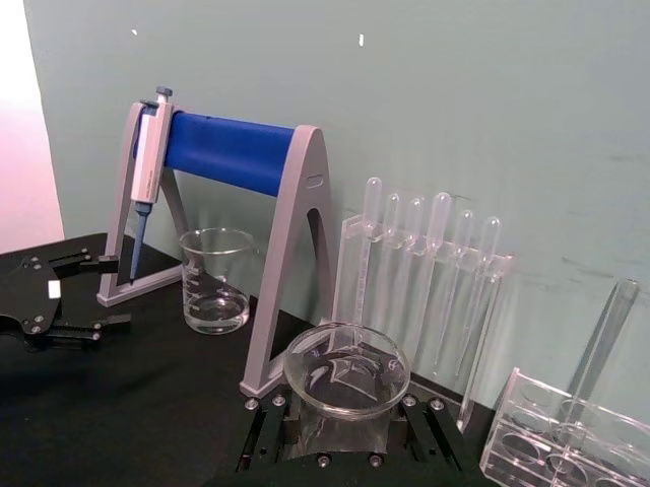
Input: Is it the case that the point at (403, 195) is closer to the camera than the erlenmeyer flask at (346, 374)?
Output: no
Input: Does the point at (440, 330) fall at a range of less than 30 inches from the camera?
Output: yes
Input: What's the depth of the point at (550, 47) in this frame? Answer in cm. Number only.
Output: 31.5
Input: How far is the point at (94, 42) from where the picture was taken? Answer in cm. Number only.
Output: 70.0
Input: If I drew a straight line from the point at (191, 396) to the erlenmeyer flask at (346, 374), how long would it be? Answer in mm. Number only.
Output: 300
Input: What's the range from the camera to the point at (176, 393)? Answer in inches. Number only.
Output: 16.0
